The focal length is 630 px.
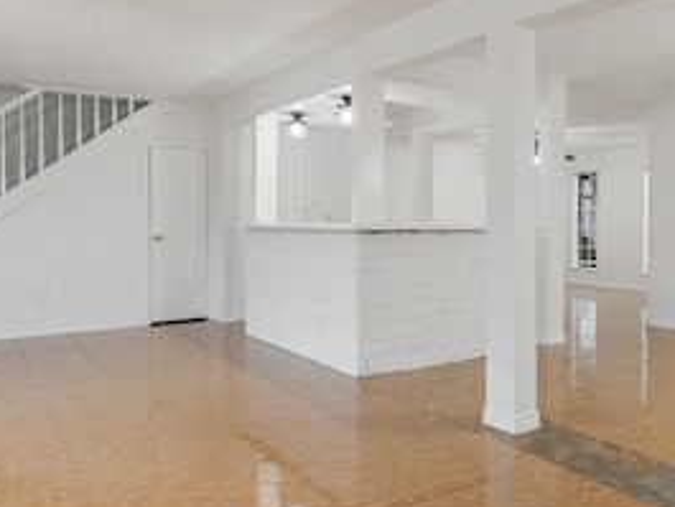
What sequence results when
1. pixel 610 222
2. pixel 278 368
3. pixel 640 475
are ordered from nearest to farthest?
pixel 640 475 < pixel 278 368 < pixel 610 222

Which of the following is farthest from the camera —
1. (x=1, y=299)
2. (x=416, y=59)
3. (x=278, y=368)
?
(x=1, y=299)

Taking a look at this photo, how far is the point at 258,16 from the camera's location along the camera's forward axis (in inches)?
182

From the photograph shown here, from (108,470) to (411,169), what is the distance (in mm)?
7396

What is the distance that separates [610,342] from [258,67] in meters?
4.46

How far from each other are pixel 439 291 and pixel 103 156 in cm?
450

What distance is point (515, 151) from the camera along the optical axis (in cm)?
360

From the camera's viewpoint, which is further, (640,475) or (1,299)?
(1,299)

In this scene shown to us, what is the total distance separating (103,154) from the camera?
779 cm

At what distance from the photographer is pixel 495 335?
3.76 metres

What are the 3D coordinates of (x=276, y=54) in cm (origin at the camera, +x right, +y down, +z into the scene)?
(-48, -179, 573)

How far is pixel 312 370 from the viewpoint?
541 centimetres

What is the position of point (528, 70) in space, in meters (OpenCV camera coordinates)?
(1.16, -1.10, 3.59)

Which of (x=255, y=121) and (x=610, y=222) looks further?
(x=610, y=222)

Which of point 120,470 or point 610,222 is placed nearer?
point 120,470

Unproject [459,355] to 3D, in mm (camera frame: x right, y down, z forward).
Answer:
(1131, 893, 5522)

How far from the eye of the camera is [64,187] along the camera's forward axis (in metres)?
7.62

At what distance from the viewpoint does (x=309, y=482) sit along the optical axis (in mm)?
3141

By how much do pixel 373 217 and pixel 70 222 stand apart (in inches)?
154

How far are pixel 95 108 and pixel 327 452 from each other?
6.00 metres

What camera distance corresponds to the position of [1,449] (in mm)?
3859

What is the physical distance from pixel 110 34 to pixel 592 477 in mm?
4722

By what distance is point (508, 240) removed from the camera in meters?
3.66
